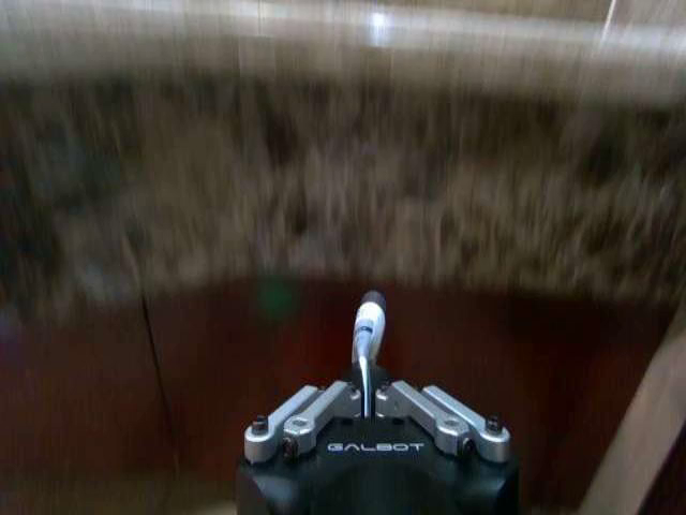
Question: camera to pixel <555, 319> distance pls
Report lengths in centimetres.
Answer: 46.9cm.

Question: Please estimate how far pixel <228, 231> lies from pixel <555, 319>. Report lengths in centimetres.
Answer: 43.4cm.

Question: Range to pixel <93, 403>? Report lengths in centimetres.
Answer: 56.5cm.

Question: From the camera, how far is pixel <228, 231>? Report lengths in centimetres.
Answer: 40.2cm.

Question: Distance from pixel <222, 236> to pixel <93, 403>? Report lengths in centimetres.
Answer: 37.0cm.

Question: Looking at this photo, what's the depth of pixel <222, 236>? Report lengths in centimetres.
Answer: 40.2cm.

